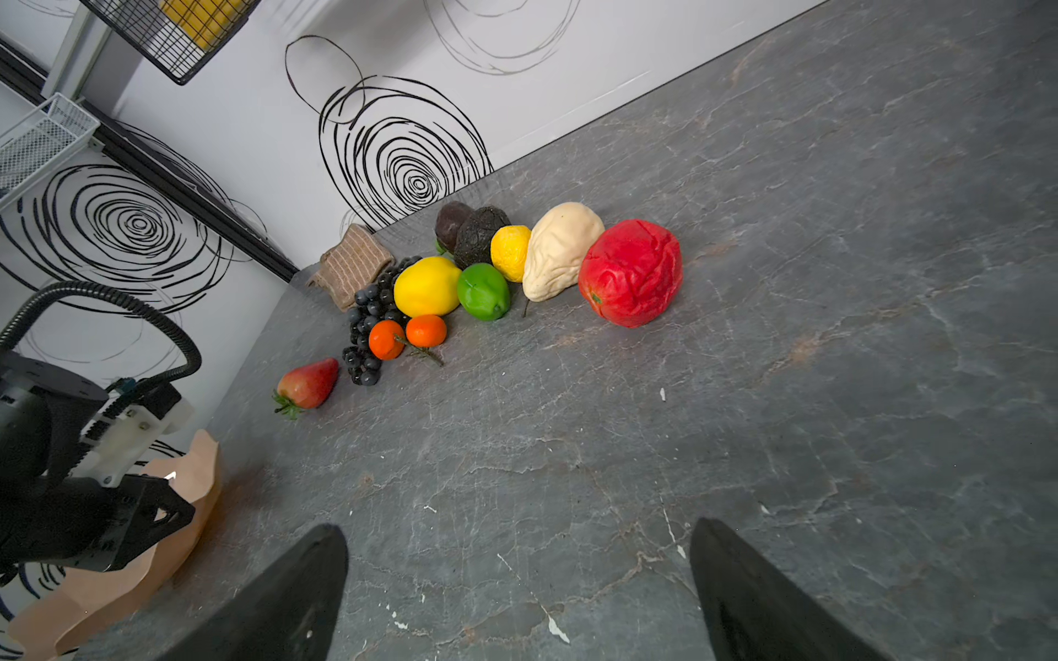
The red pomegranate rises 7cm from the tabletop.
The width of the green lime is 6cm.
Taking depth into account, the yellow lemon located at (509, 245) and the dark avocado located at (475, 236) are 6cm apart.
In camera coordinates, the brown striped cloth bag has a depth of 67cm.
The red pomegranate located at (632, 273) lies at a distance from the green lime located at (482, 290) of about 16cm.
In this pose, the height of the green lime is 5cm.
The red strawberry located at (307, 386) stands 5cm high.
